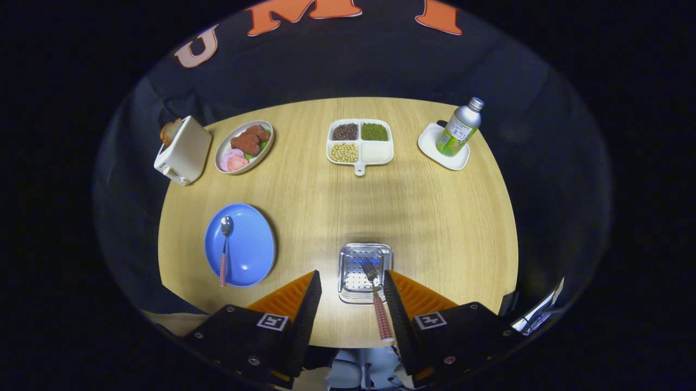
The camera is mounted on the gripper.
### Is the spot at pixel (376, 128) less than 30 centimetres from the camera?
no

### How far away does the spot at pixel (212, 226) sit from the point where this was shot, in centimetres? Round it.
33 centimetres

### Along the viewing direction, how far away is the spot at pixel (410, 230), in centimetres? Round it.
33 centimetres

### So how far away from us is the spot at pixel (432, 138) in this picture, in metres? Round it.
0.41 metres

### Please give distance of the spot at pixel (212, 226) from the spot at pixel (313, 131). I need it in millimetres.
393 millimetres

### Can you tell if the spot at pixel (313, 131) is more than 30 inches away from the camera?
no

